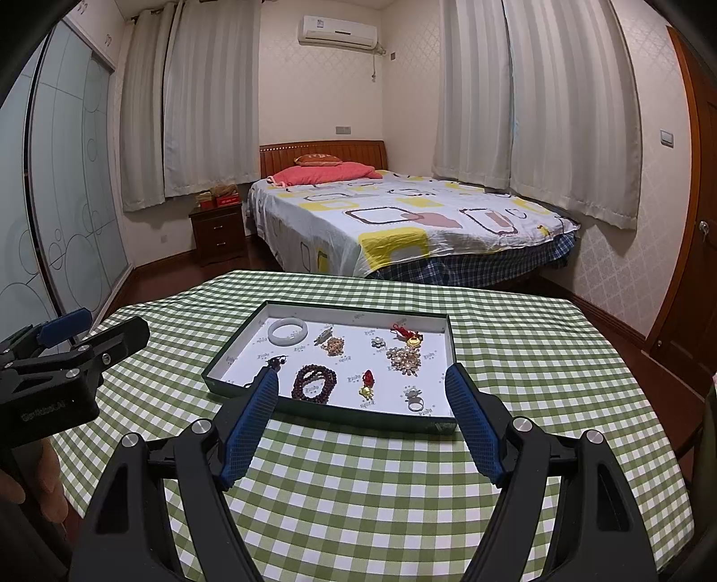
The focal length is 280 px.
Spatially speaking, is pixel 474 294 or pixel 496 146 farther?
pixel 496 146

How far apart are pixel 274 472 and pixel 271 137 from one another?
9.010ft

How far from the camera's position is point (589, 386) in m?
0.307

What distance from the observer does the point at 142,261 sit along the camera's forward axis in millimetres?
2015

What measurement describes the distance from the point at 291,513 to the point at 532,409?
0.315 metres

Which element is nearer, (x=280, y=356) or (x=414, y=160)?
(x=280, y=356)

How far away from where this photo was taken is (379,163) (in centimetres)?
279.0

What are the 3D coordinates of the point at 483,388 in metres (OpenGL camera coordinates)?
(0.168, -0.122, -0.339)

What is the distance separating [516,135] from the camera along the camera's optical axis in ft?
4.509

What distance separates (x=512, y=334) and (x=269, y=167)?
250.3 centimetres

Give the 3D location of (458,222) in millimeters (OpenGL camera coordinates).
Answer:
(347, 278, -920)

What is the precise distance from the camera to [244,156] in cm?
207.0

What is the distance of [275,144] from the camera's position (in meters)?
2.233

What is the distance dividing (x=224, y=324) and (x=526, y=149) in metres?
1.879

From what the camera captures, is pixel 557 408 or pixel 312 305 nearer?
pixel 557 408

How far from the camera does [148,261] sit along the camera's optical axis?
2.050m

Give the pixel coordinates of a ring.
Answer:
(415, 405)

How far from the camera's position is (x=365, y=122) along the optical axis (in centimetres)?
257.8
